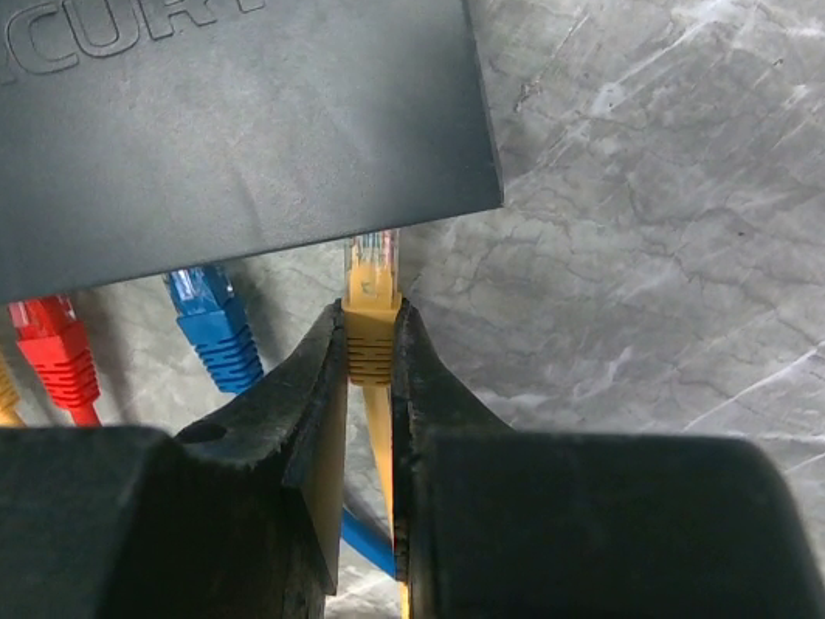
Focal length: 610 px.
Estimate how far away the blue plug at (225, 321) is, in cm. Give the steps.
Physical span ≈ 1.5 cm
Edges: (188, 341), (246, 311)
Span in pixels = √((246 − 188)² + (341 − 311)²) = 65 px
Distance = focal length × physical span ÷ span in pixels = 610 × 1.5 ÷ 65 = 14.1 cm
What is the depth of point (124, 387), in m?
0.172
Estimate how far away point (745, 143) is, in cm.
12.6
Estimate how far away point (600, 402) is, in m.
0.151
